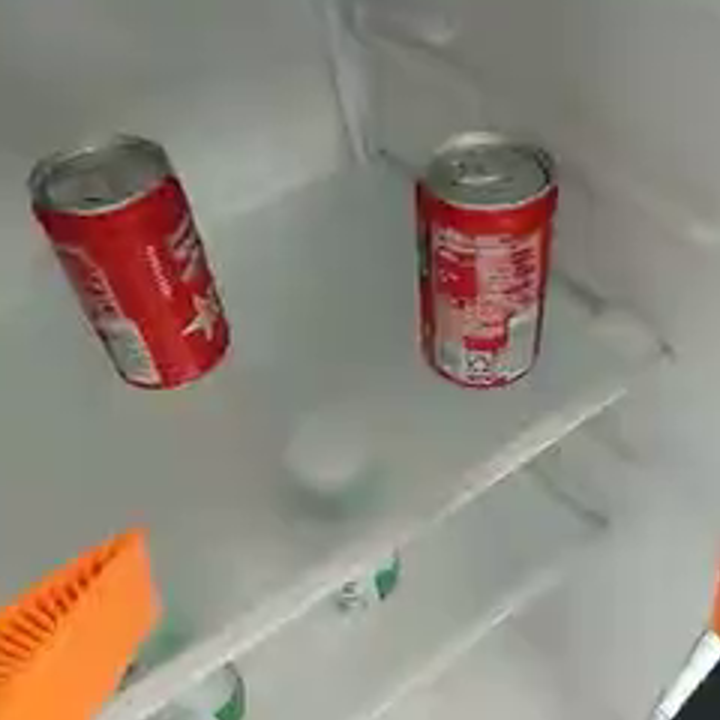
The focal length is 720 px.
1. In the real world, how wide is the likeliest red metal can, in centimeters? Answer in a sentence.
From the image, the width of the likeliest red metal can is estimated at 5.4 cm.
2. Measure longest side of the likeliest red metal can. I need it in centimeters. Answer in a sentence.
The object referred to as the likeliest red metal can is roughly 11.1 cm long.
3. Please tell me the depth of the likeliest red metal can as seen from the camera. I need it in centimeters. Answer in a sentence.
The likeliest red metal can is at a depth of 28.2 cm.
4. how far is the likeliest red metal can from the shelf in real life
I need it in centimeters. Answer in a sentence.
The straight-line distance between the shelf and the likeliest red metal can is 12.9 cm.
